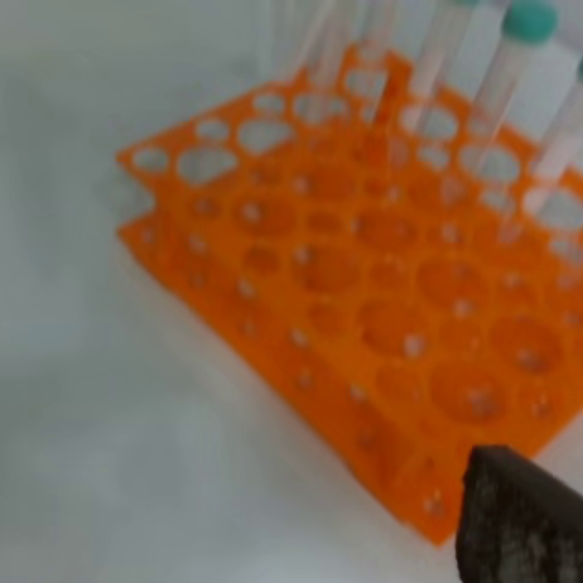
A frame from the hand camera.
**For this image, determine the depth of the rack at column 379, row 290. In metres, please. Round it. Digits only.**
0.32

**does the gripper need to shift right to line up with the rack at column 379, row 290**
yes

